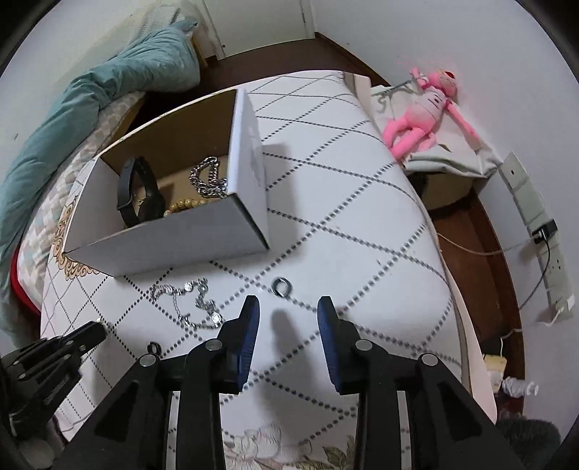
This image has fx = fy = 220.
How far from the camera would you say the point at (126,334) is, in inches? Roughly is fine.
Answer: ~6 in
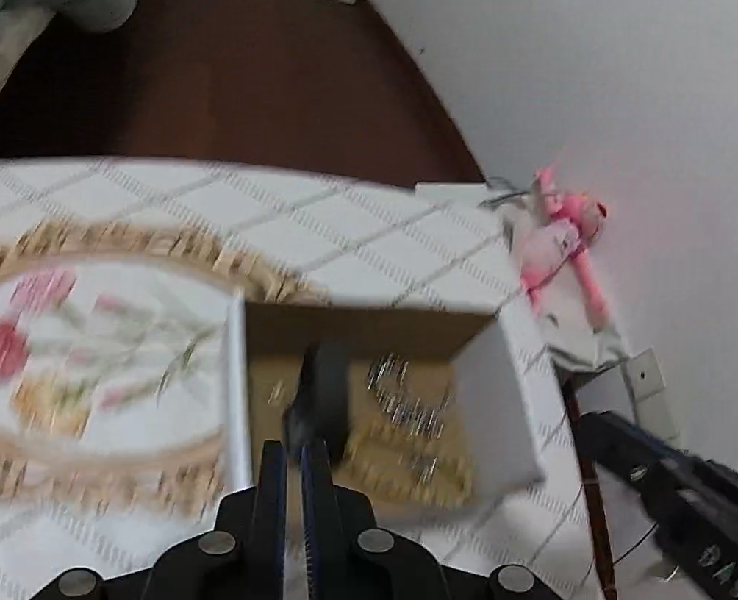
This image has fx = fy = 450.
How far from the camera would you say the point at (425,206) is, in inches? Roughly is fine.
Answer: ~17 in
